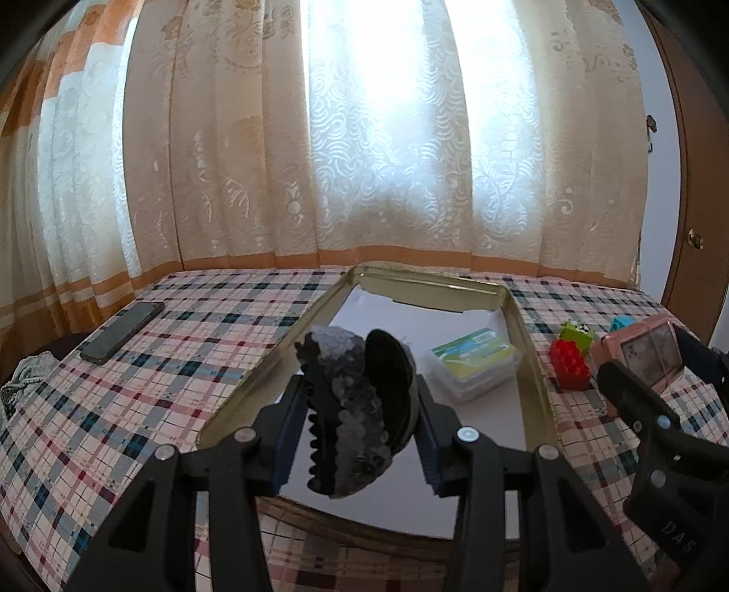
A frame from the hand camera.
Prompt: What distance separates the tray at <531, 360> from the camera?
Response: About 189 millimetres.

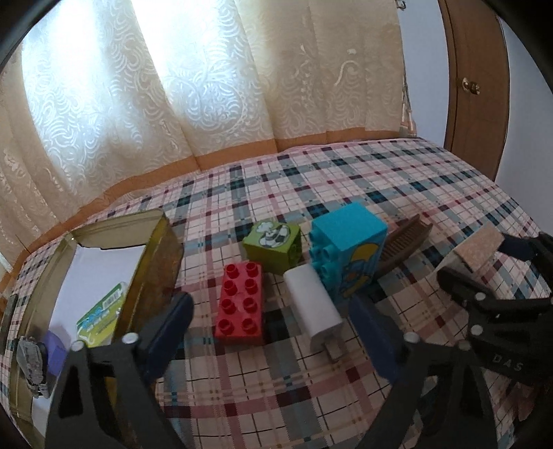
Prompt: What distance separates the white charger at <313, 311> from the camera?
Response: About 112 millimetres.

